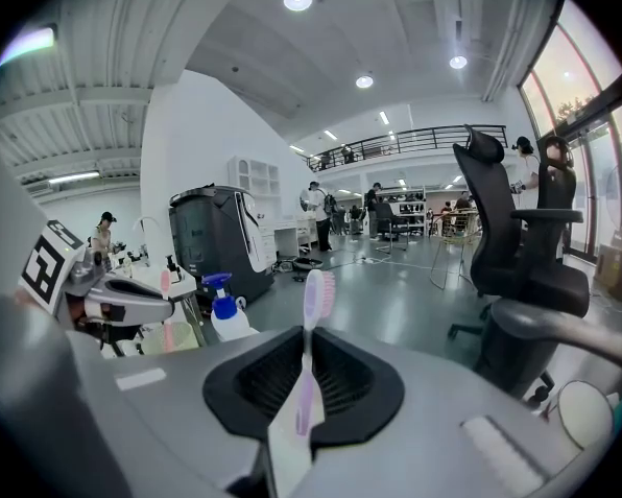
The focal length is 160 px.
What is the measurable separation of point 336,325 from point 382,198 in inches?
220.24

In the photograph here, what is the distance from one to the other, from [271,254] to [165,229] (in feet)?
5.077

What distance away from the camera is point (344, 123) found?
17.577 ft

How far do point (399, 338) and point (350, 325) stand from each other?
0.323 meters

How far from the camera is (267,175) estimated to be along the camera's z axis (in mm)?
2701

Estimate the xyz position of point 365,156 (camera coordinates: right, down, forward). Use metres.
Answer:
(2.064, -3.501, 5.258)

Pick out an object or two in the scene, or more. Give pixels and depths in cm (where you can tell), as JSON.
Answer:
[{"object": "pale cup", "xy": [170, 337]}, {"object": "lilac toothbrush", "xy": [315, 292], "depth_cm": 10.3}, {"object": "blue-topped pump bottle", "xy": [221, 313], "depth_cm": 17.0}]

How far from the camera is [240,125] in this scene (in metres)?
2.296

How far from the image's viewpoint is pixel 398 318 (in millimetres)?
957

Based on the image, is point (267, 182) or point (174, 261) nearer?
point (174, 261)

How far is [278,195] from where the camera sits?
2.940 meters

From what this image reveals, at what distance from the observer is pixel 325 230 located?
3.426 metres

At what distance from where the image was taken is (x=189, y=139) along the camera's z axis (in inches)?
62.64

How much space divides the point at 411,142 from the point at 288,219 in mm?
4960

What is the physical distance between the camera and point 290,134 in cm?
605.7

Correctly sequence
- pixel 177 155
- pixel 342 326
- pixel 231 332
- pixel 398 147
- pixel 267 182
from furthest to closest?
pixel 398 147
pixel 267 182
pixel 177 155
pixel 342 326
pixel 231 332

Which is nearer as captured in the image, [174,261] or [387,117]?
[174,261]

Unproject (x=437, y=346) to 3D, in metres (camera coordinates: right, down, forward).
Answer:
(0.696, 0.530, 0.639)
